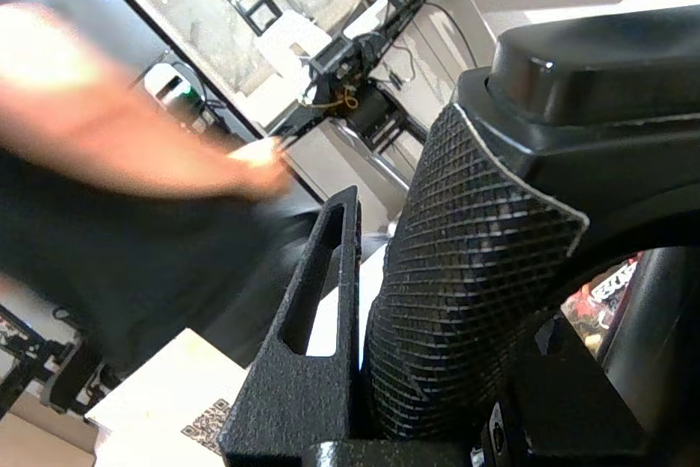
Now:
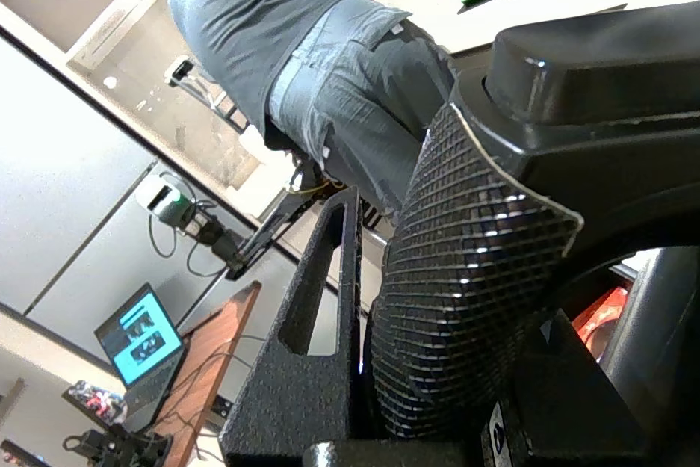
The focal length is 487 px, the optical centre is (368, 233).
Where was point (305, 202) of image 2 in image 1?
[315, 118]
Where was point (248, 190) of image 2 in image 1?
[257, 99]
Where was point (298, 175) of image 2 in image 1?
[312, 88]
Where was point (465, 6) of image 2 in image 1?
out of view
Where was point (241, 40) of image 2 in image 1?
out of view
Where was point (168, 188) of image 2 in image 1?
[179, 79]
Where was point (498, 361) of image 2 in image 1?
on the gripper
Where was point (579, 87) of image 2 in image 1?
on the gripper
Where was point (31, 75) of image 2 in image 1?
out of view
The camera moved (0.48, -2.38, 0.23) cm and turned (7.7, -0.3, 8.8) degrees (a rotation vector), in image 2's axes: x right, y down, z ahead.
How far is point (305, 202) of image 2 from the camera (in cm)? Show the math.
Same point in image 1: (315, 118)
Lens distortion: small
Corrected for the turn = (315, 118) rotated by (-7.7, 0.3, -8.8) degrees = (307, 194)
Shift in y = 194 − 202 = -8 px, too small to triangulate
Depth by eye ≈ 133.7 cm
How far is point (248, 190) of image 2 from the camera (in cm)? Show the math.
Same point in image 1: (257, 99)
Lens distortion: small
Corrected for the turn = (257, 99) rotated by (-7.7, 0.3, -8.8) degrees = (249, 185)
Shift in y = 185 − 190 = -5 px, too small to triangulate
Depth by eye ≈ 174.9 cm
